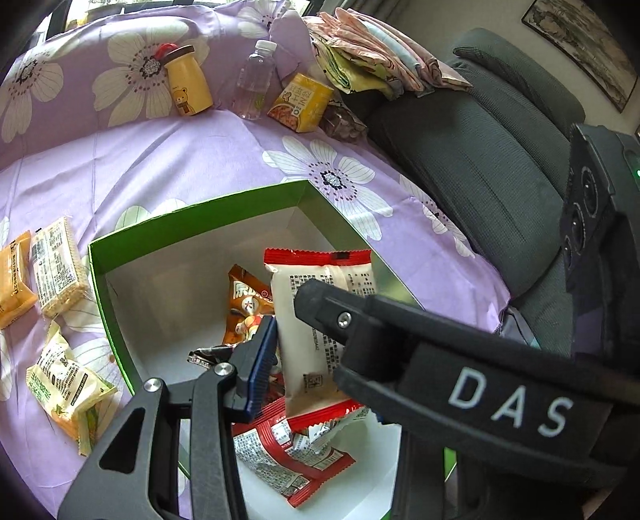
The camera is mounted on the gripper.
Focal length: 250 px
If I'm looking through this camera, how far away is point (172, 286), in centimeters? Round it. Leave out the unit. 19
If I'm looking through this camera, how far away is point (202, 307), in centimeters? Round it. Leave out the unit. 19
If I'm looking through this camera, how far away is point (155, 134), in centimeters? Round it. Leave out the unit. 28
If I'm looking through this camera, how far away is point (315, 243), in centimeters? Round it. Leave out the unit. 26
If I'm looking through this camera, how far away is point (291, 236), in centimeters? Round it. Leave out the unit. 28
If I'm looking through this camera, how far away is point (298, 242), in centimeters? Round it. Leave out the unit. 28
